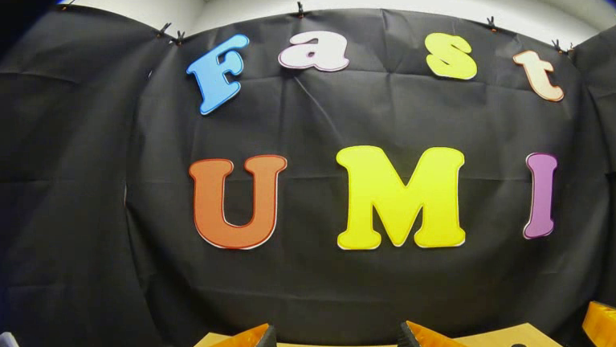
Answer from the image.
Q: Estimate the camera's range to the surface at (272,230). In centimetres, please.
A: 65.9 cm
Q: Estimate the camera's range to the surface at (361,73). In centimetres, please.
A: 72.0 cm
Q: Estimate the camera's range to the surface at (279,212). In centimetres, please.
A: 66.8 cm
